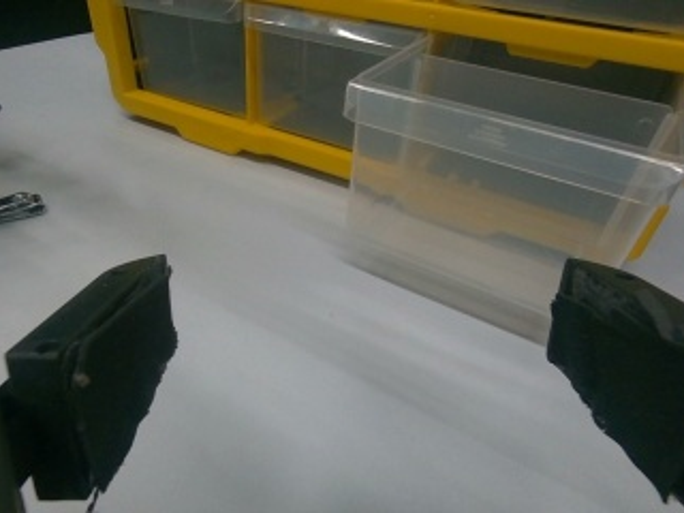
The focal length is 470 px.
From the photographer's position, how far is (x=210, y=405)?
17.8 cm

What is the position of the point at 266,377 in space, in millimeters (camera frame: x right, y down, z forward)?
(-32, 50, 191)

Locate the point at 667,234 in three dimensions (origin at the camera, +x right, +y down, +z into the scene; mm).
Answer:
(211, -15, 314)

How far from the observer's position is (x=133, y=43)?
35.3cm

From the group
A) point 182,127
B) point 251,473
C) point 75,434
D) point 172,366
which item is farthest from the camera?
point 182,127

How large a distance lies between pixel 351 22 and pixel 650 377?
0.25 metres

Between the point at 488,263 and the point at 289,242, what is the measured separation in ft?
0.37

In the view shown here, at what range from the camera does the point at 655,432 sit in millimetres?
72

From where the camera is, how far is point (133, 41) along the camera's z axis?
0.35 metres

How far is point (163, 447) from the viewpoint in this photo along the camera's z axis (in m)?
0.16

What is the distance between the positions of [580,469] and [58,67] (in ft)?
1.87

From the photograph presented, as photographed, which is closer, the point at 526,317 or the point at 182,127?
the point at 526,317

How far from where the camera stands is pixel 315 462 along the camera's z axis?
164 millimetres

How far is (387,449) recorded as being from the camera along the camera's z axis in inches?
6.75

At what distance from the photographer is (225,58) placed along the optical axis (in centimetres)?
32.1

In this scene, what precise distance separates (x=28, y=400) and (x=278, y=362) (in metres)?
0.14

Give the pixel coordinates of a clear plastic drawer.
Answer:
(511, 180)

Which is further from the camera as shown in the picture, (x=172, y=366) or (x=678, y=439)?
(x=172, y=366)
